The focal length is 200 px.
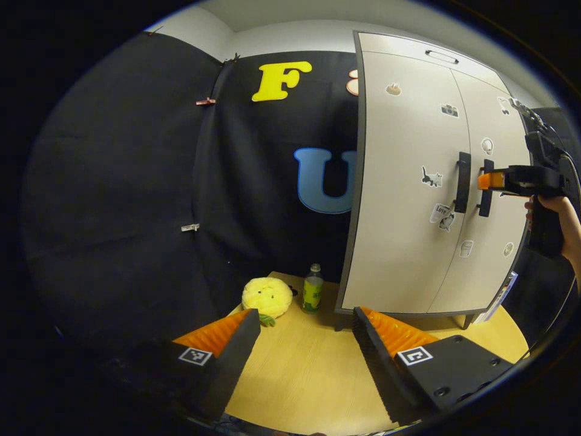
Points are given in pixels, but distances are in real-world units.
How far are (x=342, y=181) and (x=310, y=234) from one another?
0.989ft

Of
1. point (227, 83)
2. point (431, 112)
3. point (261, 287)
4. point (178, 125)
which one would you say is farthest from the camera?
point (227, 83)

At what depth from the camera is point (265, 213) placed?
0.887 metres

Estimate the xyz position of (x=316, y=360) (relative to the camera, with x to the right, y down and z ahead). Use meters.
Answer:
(0.061, 0.455, 0.400)

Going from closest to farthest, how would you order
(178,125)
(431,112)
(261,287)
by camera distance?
(431,112), (261,287), (178,125)

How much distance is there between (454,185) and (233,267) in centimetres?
104.4

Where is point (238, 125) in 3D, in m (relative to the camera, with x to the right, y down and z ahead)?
(-0.260, -0.506, 0.820)

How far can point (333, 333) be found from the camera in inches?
20.16

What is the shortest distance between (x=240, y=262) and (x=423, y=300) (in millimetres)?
865

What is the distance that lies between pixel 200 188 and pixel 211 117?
1.390 feet

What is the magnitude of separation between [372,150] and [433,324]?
28.04 inches

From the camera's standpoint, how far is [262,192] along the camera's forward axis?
0.867 m

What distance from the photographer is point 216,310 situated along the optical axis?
1034 millimetres

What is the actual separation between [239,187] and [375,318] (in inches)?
34.02

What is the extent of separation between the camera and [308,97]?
2.395 feet

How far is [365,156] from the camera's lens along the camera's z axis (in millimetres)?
370

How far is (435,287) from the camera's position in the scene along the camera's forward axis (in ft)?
1.205

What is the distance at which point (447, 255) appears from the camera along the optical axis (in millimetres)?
344

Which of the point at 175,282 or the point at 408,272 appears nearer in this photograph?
the point at 408,272

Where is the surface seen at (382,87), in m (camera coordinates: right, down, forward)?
(0.203, -0.347, 0.313)

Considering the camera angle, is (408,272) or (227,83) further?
(227,83)

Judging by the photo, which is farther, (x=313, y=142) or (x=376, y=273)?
(x=313, y=142)

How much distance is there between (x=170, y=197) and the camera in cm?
75.1
